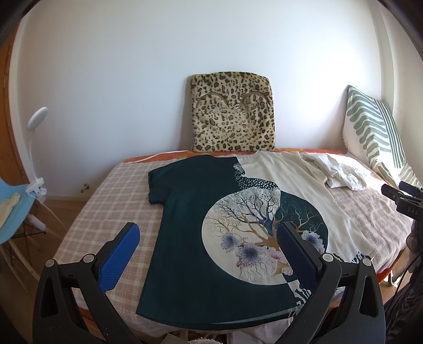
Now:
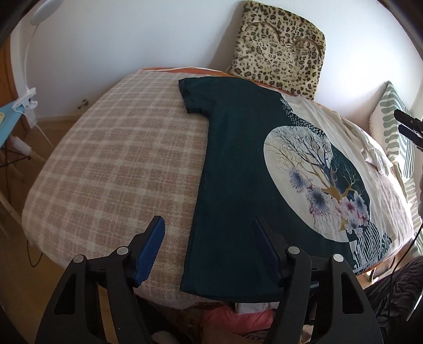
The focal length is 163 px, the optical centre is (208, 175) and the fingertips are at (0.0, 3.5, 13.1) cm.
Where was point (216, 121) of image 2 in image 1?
[168, 209]
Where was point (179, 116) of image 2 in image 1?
[145, 208]
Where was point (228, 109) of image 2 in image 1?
[180, 195]
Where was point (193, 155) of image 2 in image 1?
[151, 237]
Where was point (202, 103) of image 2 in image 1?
[161, 194]
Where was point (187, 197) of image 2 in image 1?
[145, 264]
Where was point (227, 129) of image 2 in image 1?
[175, 214]
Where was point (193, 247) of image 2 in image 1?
[145, 291]
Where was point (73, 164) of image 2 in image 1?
[81, 244]
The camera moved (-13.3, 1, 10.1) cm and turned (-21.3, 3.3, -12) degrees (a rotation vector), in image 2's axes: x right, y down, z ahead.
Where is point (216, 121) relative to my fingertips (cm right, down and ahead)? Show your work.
In image 1: (168, 209)
Lens distortion: small
With the camera's turn undone = (168, 209) rotated by (21.3, -3.3, 12) degrees = (158, 138)
Parallax in x = 158 - 216 = -58 px
Pixels from centre = 158 - 208 = -50 px
Depth = (focal length * move right - pixels from centre * move ahead) / parallax = (163 * (-13.3) - (-50) * 10.1) / (-58) = (-2167.9 - (-505)) / (-58) = -1662.9 / (-58) = 28.7 cm
Right of the camera ≈ 1.6 cm
Down from the camera ≈ -9.9 cm
Offset = (right, down, depth) - fingertips = (1.6, -9.9, 28.7) - (0.0, 3.5, 13.1) = (1.6, -13.4, 15.6) cm
Would the fingertips close on that exact spot? no
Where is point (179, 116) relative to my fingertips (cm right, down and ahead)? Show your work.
In image 1: (145, 208)
Lens distortion: too large to triangulate
Estimated depth ≈ 29.0 cm
Right of the camera ≈ -5.5 cm
Down from the camera ≈ -11.1 cm
Offset = (right, down, depth) - fingertips = (-5.5, -11.1, 29.0) - (0.0, 3.5, 13.1) = (-5.5, -14.6, 15.9) cm
Would the fingertips close on that exact spot? no
